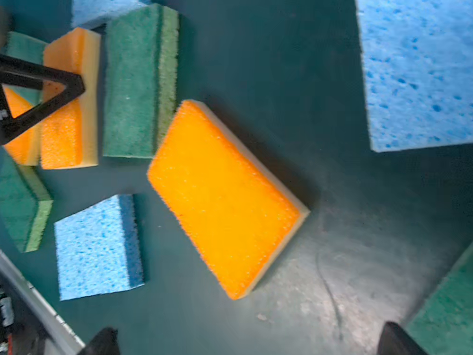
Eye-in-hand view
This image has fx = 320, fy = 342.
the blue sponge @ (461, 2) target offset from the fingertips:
Right 98mm, then up 86mm, then forward 96mm.
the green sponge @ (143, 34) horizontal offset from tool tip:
Left 80mm.
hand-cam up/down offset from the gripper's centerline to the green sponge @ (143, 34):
Up 64mm.
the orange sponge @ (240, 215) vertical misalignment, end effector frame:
Down 25mm.
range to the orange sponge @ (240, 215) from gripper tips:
107mm.
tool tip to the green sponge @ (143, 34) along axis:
212mm.
